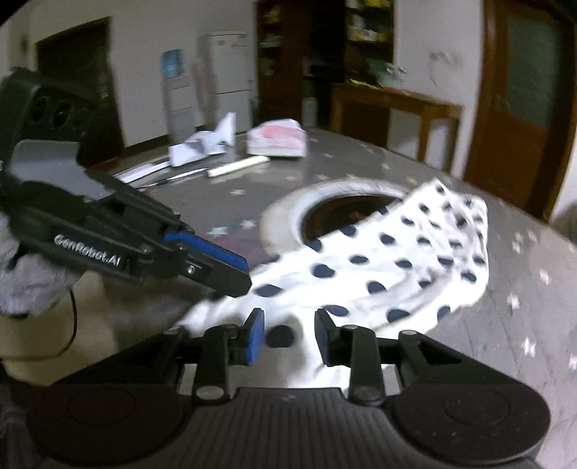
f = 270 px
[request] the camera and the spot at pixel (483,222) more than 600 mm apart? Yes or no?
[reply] no
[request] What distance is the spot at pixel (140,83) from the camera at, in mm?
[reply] 2554
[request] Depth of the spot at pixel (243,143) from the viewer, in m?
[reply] 0.68
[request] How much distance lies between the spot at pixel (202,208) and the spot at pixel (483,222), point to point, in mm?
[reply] 456
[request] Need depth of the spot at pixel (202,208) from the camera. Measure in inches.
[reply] 16
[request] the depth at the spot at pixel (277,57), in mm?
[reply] 3112
